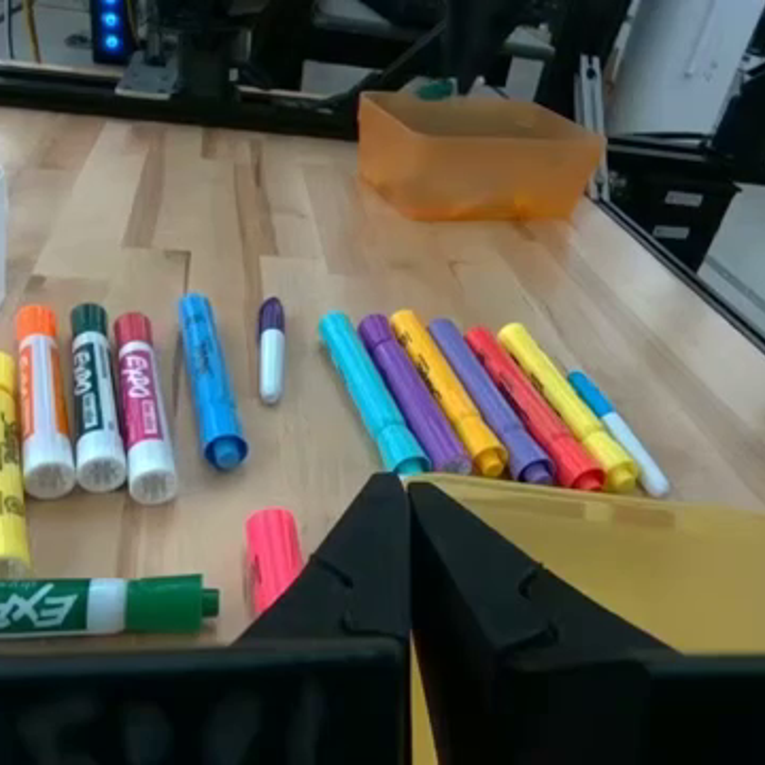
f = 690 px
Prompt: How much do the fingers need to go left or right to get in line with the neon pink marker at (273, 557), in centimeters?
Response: 4 centimeters left or so.

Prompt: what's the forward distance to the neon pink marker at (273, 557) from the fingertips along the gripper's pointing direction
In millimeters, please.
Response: Still 104 millimeters.

